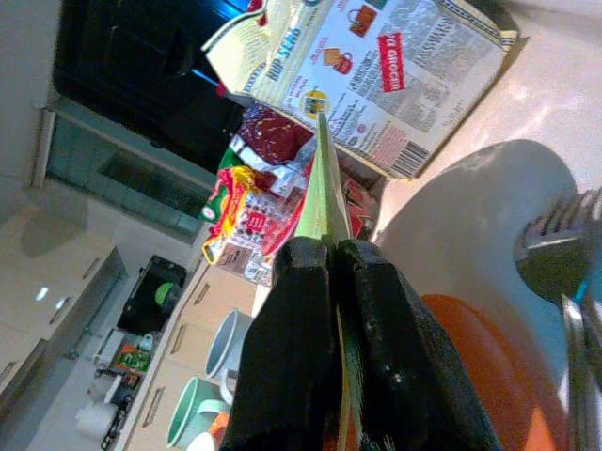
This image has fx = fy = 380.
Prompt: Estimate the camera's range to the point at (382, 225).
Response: around 37.9 cm

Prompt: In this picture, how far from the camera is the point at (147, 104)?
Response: around 59.3 cm

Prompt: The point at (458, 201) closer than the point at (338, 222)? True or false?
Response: false

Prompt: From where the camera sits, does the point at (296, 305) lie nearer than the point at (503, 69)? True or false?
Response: true

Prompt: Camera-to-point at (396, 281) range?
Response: around 7.4 cm

